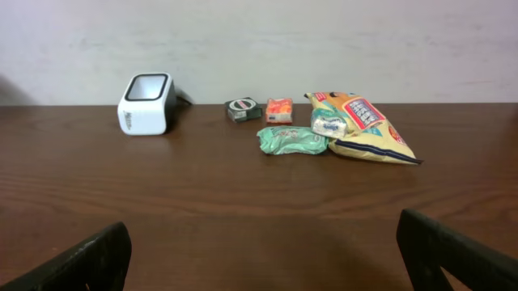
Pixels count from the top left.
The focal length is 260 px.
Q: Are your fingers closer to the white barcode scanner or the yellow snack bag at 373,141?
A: yellow snack bag
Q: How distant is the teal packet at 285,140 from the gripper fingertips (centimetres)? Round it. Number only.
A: 33
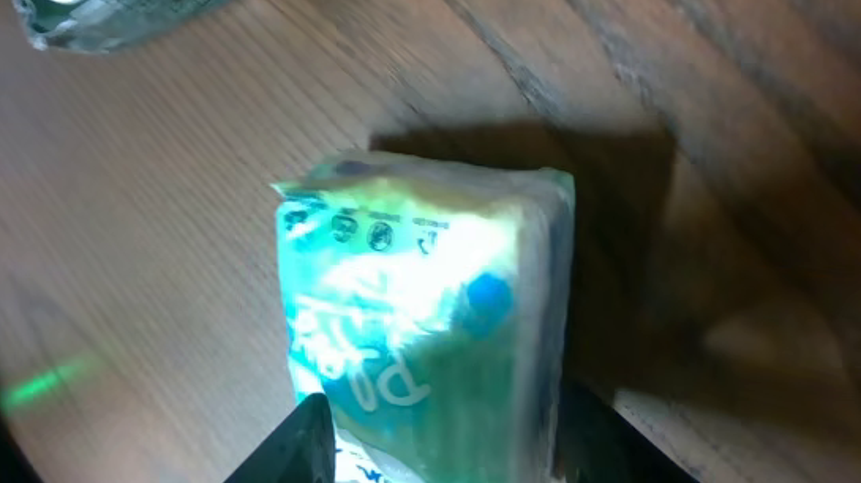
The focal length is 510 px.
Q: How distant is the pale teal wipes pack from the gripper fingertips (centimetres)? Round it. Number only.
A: 4
